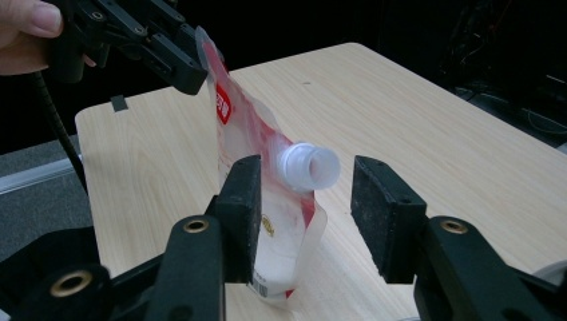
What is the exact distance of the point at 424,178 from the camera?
0.379m

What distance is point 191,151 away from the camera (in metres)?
0.403

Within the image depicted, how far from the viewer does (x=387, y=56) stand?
4.984 feet

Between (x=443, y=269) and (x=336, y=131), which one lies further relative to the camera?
(x=336, y=131)

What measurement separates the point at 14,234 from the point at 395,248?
1.299 meters

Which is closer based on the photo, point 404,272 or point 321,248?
point 404,272

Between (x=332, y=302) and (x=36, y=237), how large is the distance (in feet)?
3.649

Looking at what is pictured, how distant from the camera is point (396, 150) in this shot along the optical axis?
417 mm

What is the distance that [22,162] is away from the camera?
1170 mm

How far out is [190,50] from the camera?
21.4cm

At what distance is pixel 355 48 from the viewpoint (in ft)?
2.151

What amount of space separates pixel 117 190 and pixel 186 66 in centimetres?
23.6

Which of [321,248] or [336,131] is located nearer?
[321,248]

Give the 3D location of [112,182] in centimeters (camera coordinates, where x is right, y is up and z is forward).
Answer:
(-21.1, -2.8, 35.8)

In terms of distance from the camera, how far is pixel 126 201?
1.114 ft

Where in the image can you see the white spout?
[308, 165]

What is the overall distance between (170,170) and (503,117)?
1.755 m

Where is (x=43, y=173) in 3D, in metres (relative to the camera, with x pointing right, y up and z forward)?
(-0.936, -0.051, 1.126)
